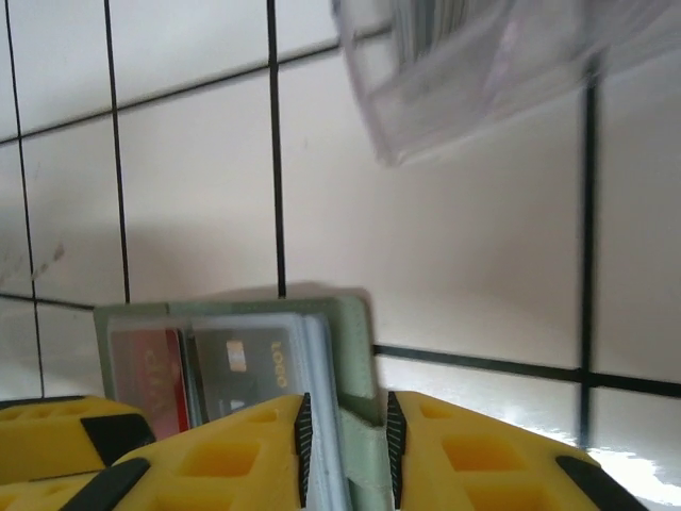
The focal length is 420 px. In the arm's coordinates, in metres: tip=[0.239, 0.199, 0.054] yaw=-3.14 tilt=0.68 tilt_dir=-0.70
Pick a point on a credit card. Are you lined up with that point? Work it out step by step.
Credit card: pixel (145, 356)
Where the gripper would land if lowered straight down: (425, 362)
Error right in the picture ≈ -0.130 m
Error up in the picture ≈ -0.013 m
Picture right, in the arm's axes = (cos(yaw), sin(yaw)) = (cos(-3.14), sin(-3.14)) = (-1.000, -0.002)
Picture up, in the arm's axes = (-sin(yaw), cos(yaw)) = (0.002, -1.000)
Move = error right × picture right + error up × picture up = -0.130 × (-1.000, -0.002) + (-0.013) × (0.002, -1.000) = (0.130, 0.013) m
Goal = tip + move = (0.239, 0.199) + (0.130, 0.013) = (0.369, 0.212) m
Length of the move = √(0.130² + 0.013²) = 0.131 m
Lined up (within 0.02 m)? 0.131 ≥ 0.02, so no
